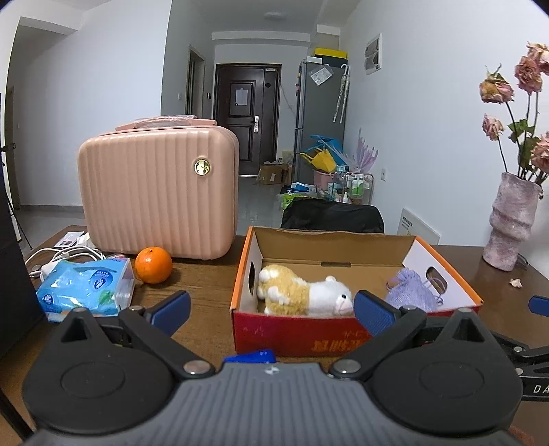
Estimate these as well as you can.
<question>Tell me if the pink suitcase @ (x=158, y=192) is beyond 7 in from the camera.</question>
<answer>yes</answer>
<question>For this photo, is the point at (x=457, y=342) or the point at (x=292, y=112) closer to the camera?</question>
<answer>the point at (x=457, y=342)</answer>
<question>nearer the camera? the point at (x=181, y=315) or the point at (x=446, y=120)</question>
<answer>the point at (x=181, y=315)</answer>
<question>Distance of the point at (x=101, y=87) from camera < 60 in?</question>
<answer>no</answer>
<question>Depth of the point at (x=269, y=263) from the viewer? A rough figure will do.</question>
<answer>18 in</answer>
<question>Find the distance between the pink suitcase @ (x=158, y=192) and the point at (x=446, y=120). A rough figure will do.</question>
<answer>50 in</answer>
<question>how far between the point at (x=181, y=315) and the point at (x=225, y=318)
A rough figure will do.</question>
<answer>9 in</answer>
